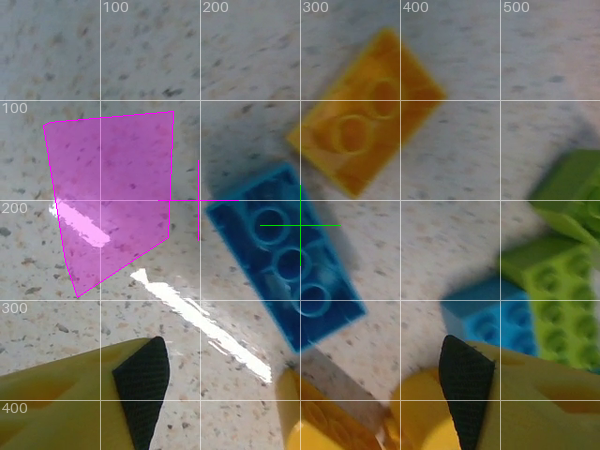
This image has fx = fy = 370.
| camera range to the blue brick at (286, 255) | 130 millimetres |
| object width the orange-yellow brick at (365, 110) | 31 millimetres |
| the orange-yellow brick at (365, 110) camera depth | 122 millimetres |
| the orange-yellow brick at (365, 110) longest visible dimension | 48 millimetres |
